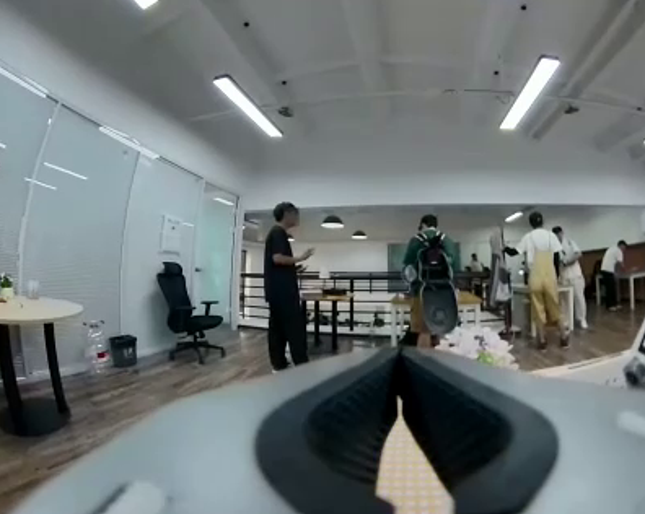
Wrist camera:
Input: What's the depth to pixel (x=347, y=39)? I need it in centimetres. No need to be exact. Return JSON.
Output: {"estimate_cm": 212}
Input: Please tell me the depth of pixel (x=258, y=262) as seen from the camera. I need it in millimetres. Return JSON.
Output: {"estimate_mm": 5960}
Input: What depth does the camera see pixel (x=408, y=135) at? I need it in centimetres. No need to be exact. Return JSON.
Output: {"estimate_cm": 345}
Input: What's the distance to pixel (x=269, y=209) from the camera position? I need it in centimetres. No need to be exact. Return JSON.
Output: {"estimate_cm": 413}
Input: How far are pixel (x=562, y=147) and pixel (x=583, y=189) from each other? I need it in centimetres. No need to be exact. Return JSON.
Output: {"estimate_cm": 83}
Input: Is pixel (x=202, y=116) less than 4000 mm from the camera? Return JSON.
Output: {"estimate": true}
